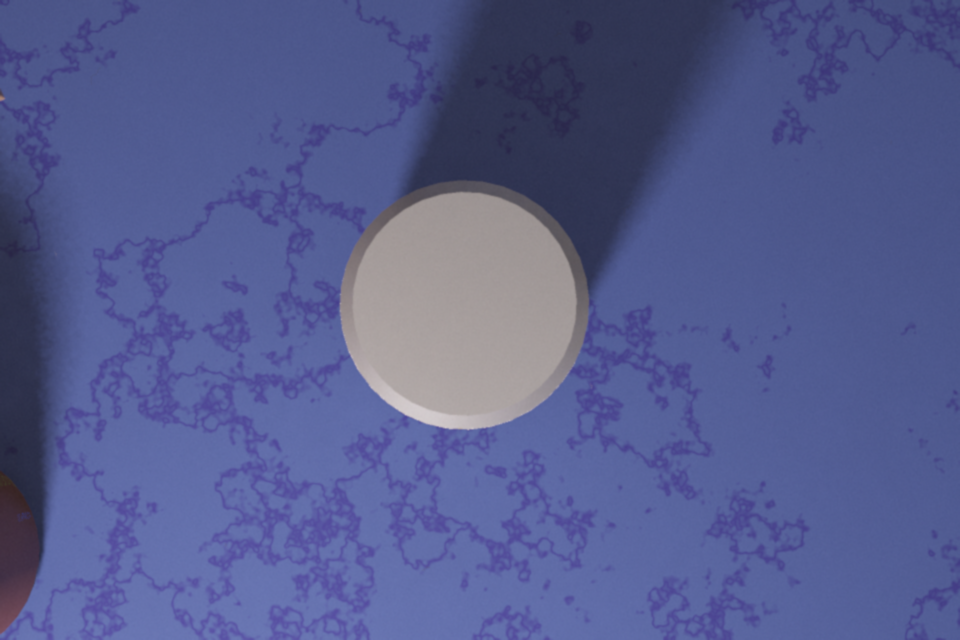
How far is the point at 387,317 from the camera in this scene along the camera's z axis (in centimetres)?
45.2

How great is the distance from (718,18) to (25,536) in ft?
1.021

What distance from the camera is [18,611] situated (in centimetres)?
54.5

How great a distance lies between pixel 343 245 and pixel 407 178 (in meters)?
0.034

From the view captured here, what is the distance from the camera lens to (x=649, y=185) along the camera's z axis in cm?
56.5

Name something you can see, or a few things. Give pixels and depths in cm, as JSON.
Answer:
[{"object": "can", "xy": [464, 304], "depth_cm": 45.2}]

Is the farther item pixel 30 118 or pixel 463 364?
pixel 30 118

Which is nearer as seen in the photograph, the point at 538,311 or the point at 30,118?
the point at 538,311

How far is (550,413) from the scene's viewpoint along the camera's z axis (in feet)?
1.842

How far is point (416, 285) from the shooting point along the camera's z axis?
45.2 centimetres

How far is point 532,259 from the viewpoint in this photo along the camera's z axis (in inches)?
17.84

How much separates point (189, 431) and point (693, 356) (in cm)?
18.6

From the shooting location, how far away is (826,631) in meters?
0.560

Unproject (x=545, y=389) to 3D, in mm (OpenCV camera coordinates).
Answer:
(19, 21, 454)

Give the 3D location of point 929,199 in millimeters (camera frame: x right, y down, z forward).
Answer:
(166, -44, 566)

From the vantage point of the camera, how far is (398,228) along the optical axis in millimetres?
453

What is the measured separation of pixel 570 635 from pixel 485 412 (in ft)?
0.465
